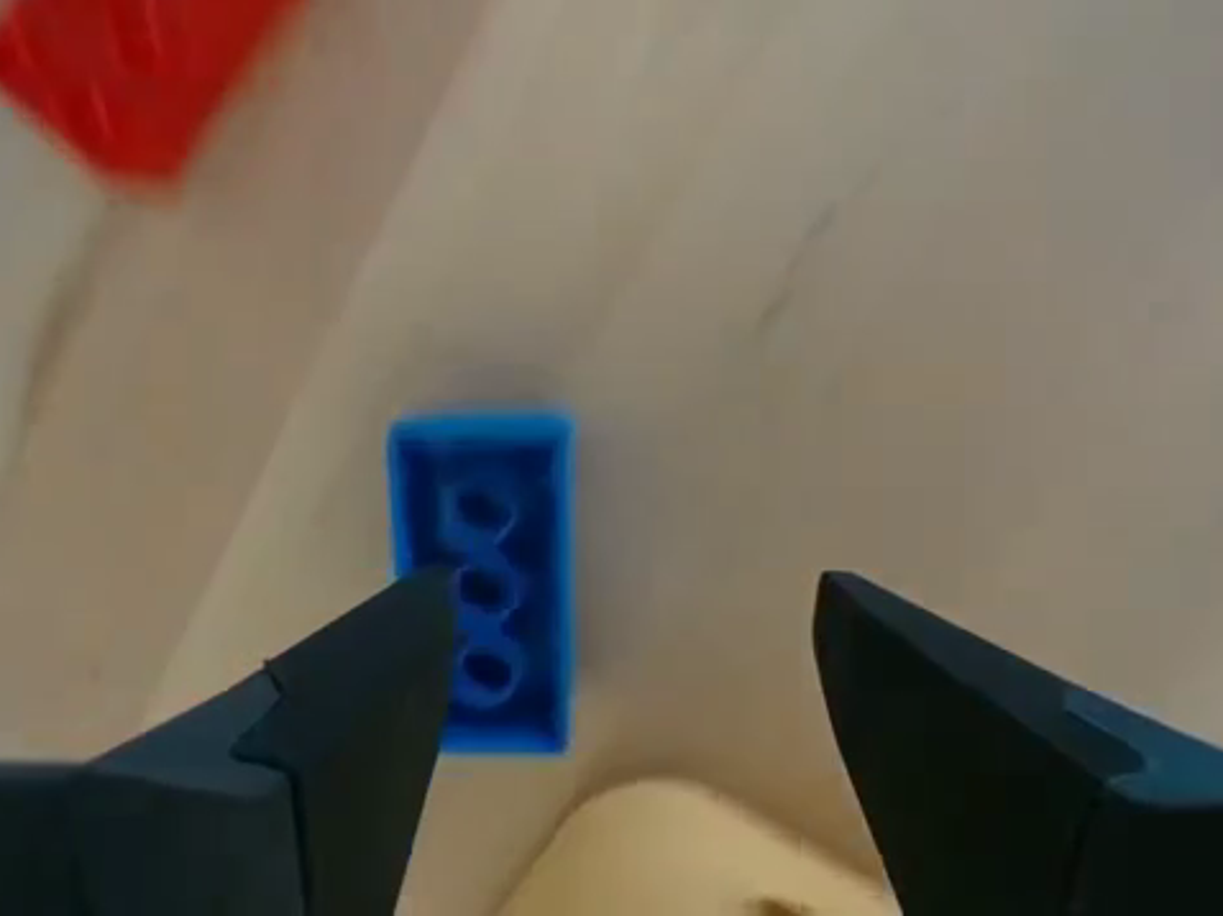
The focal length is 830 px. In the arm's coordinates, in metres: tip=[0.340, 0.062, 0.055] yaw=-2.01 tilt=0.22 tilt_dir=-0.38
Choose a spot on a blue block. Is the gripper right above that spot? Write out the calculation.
Blue block: at (479, 464)
Where the gripper would land: (617, 517)
Error right in the picture ≈ -0.026 m
Error up in the picture ≈ 0.013 m
Picture right, in the arm's axes = (cos(yaw), sin(yaw)) = (cos(-2.01), sin(-2.01)) = (-0.425, -0.905)
Picture up, in the arm's axes = (-sin(yaw), cos(yaw)) = (0.905, -0.425)
Move = error right * picture right + error up * picture up = -0.026 * (-0.425, -0.905) + 0.013 * (0.905, -0.425) = (0.023, 0.018) m
New position = tip + move = (0.340, 0.062) + (0.023, 0.018) = (0.363, 0.080) m
Length of the move = sqrt(0.023^2 + 0.018^2) = 0.029 m
Lined up (within 0.02 m)? 0.029 >= 0.02, so no
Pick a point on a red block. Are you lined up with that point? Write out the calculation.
Red block: at (121, 67)
Where the gripper would land: (617, 517)
Error right in the picture ≈ -0.084 m
Error up in the picture ≈ 0.081 m
Picture right, in the arm's axes = (cos(yaw), sin(yaw)) = (cos(-2.01), sin(-2.01)) = (-0.425, -0.905)
Picture up, in the arm's axes = (-sin(yaw), cos(yaw)) = (0.905, -0.425)
Move = error right * picture right + error up * picture up = -0.084 * (-0.425, -0.905) + 0.081 * (0.905, -0.425) = (0.109, 0.042) m
New position = tip + move = (0.340, 0.062) + (0.109, 0.042) = (0.449, 0.104) m
Length of the move = sqrt(0.109^2 + 0.042^2) = 0.117 m
Lined up (within 0.02 m)? 0.117 >= 0.02, so no
